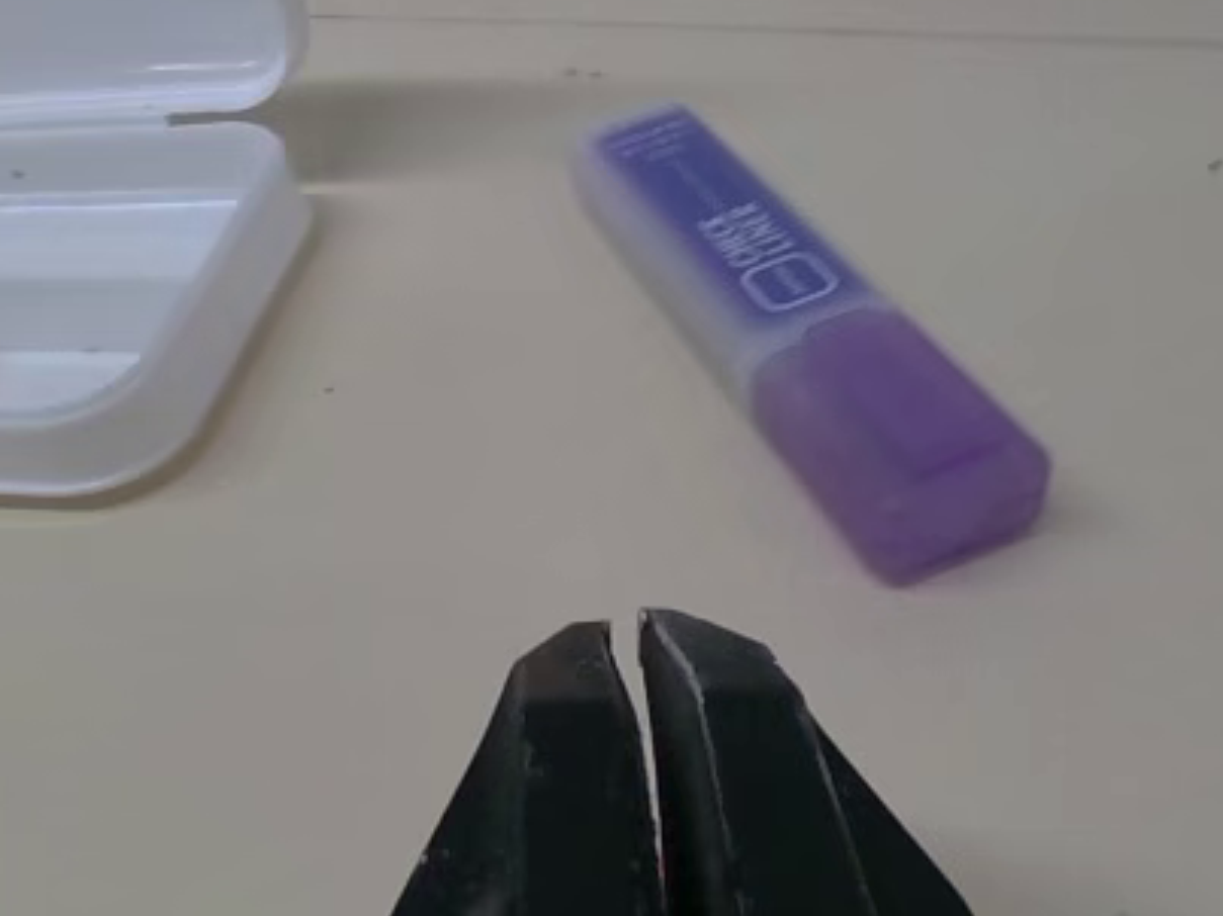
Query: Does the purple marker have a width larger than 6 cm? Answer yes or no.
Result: No
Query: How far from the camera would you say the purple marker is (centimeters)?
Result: About 17.3 cm
